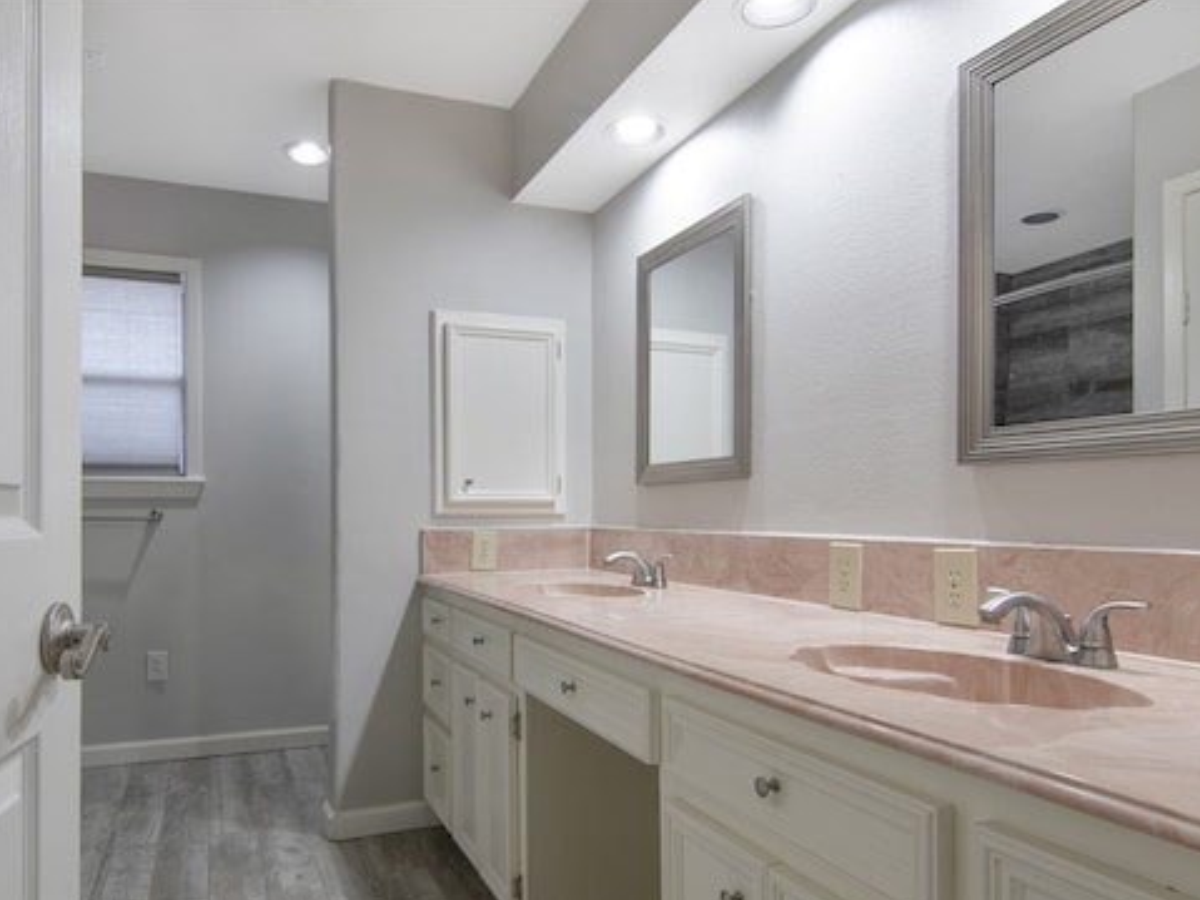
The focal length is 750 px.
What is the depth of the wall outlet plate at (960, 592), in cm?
130.9
